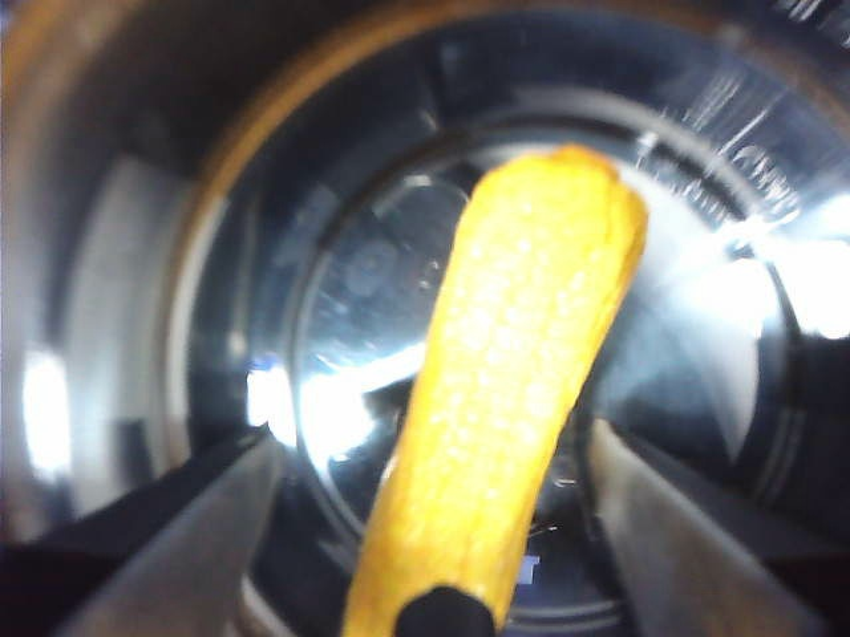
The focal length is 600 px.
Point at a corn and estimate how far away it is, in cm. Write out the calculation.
Position in the image: (550, 232)
Edges: (433, 587), (580, 148)
Size in the image = √((580 - 433)² + (587 - 148)²) = 463 px
Physical size ≈ 8.5 cm
Distance = focal length · physical size / size in the image = 600 · 8.5 / 463 = 11.0 cm
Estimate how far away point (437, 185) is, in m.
0.152
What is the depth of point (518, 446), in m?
0.104
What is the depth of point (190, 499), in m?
0.093
